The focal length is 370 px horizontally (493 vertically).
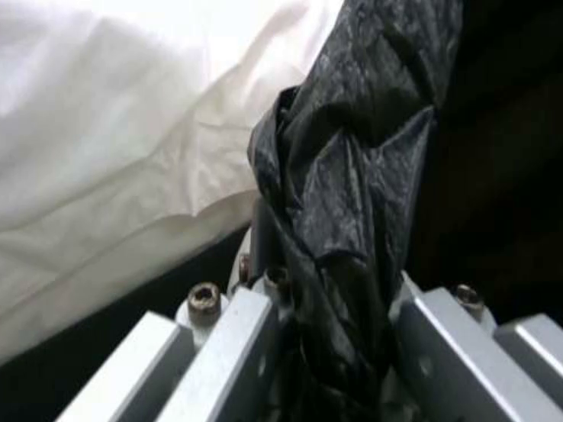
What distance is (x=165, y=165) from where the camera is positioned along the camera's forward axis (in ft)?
0.975

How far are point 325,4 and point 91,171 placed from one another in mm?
295

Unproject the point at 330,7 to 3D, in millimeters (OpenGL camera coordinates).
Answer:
(58, 181, -430)

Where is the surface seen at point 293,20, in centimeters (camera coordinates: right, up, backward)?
(1.2, 14.7, -37.4)

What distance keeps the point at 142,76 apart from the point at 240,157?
117mm

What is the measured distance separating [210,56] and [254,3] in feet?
0.230

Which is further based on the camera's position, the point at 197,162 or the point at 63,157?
the point at 197,162

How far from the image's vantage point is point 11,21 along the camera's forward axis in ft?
0.681

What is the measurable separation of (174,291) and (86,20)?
224 millimetres

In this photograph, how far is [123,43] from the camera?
0.249 metres

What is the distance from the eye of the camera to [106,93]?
247 millimetres

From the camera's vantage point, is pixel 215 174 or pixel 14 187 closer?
pixel 14 187

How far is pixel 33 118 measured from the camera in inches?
8.64

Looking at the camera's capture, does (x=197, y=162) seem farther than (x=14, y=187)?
Yes

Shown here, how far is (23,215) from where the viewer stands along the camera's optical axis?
0.230 m

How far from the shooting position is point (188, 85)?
0.286 metres

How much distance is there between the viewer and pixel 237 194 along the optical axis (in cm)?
38.2

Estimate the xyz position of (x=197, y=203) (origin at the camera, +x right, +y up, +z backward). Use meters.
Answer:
(-0.074, 0.006, -0.330)

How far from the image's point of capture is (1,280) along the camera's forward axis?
234mm

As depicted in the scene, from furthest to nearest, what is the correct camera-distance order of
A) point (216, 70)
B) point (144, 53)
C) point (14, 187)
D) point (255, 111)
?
point (255, 111), point (216, 70), point (144, 53), point (14, 187)

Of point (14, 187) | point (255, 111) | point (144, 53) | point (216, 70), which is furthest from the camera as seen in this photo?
point (255, 111)

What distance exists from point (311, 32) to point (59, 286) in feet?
0.983

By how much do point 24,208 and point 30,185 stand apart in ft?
0.040
